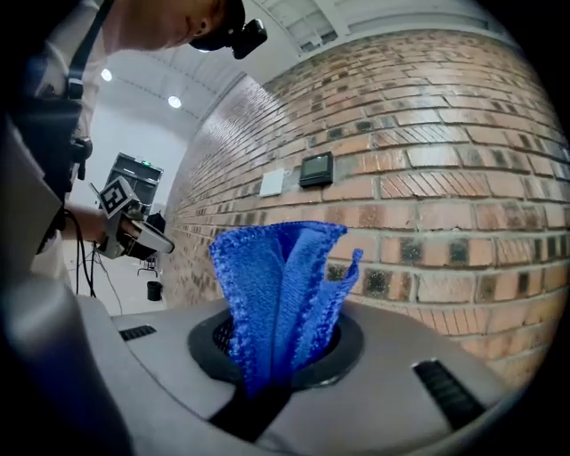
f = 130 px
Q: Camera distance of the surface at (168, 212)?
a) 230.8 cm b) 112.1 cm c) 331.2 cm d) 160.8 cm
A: a)
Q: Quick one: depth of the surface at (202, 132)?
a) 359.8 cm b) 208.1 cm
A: b)
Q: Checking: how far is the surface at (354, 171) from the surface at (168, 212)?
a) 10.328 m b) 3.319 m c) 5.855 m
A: b)
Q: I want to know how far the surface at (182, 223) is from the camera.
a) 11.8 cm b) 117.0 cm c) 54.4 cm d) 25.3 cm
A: b)
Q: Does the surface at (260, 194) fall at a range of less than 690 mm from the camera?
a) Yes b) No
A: a)
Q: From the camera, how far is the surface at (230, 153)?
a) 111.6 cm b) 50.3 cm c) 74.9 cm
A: c)
